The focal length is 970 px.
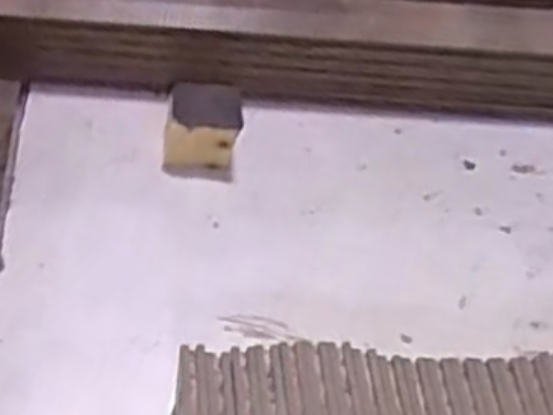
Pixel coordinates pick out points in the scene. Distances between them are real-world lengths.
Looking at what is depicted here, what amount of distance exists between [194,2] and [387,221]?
0.246 metres

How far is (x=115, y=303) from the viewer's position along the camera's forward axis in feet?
2.302

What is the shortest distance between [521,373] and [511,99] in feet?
1.083

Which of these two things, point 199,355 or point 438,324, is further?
point 438,324

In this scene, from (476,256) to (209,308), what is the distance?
22.5cm

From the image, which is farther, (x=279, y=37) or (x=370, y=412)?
(x=279, y=37)

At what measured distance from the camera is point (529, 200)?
2.733ft

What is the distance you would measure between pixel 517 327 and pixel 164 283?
0.263 m

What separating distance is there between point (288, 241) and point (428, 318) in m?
0.124

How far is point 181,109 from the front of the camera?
2.644ft

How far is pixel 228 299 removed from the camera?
0.722 m

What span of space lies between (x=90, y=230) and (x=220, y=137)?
13.0 centimetres

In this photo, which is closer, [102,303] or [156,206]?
[102,303]

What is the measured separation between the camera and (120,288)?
0.709 meters

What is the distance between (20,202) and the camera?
0.756 m

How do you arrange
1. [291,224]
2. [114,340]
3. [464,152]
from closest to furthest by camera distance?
1. [114,340]
2. [291,224]
3. [464,152]

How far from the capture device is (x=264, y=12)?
2.722 ft

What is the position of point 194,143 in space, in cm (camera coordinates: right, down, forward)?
(-6.7, -5.2, 79.0)

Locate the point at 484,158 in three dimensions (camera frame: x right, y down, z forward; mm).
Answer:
(178, -42, 857)

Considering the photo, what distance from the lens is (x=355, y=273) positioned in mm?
757

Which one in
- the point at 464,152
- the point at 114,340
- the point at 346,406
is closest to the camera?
the point at 346,406

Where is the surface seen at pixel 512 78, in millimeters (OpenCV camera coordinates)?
(204, -112, 869)

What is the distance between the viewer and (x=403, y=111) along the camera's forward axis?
2.882ft
